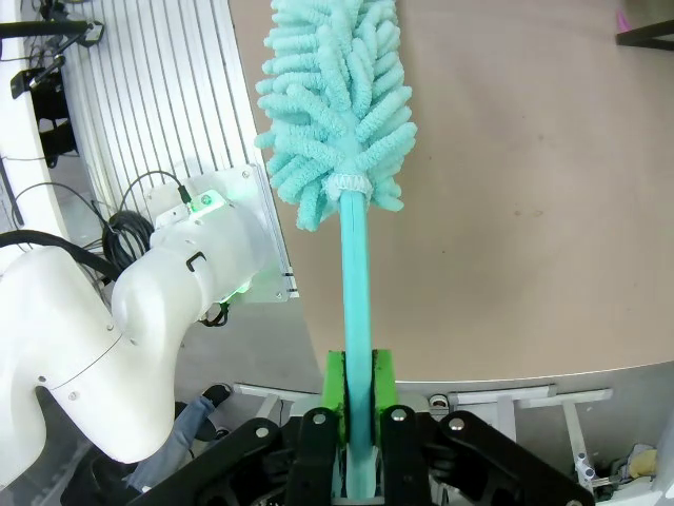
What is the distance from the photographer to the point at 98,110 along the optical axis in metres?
0.599

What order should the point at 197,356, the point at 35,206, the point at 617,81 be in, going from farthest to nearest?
the point at 197,356 > the point at 35,206 > the point at 617,81

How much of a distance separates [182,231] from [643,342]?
65.3 cm

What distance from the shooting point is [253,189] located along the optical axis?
23.06 inches

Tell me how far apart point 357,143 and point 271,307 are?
61.56 inches

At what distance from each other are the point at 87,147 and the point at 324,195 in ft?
2.428

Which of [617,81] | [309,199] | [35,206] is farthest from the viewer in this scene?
[35,206]

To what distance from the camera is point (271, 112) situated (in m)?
0.146

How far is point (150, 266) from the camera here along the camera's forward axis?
436 mm

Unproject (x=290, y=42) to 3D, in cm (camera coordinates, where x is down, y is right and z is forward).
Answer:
(-9.2, -1.9, 14.1)

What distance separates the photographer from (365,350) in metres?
0.131

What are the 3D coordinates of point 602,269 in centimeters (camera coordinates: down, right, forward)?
(0.9, 30.3, 35.6)

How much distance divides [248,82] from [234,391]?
1.899m

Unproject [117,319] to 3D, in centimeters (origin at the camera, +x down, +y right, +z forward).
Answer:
(6.8, -25.3, 39.0)

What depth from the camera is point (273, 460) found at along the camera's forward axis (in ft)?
0.318

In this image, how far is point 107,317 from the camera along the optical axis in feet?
1.166

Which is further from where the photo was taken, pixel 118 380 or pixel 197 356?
pixel 197 356

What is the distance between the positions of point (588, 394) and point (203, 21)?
6.137 ft

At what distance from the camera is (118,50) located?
53.5cm

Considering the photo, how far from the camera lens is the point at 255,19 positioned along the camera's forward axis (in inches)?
13.60

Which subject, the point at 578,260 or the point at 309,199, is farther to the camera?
the point at 578,260

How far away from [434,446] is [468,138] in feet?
1.056

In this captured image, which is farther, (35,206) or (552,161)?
(35,206)
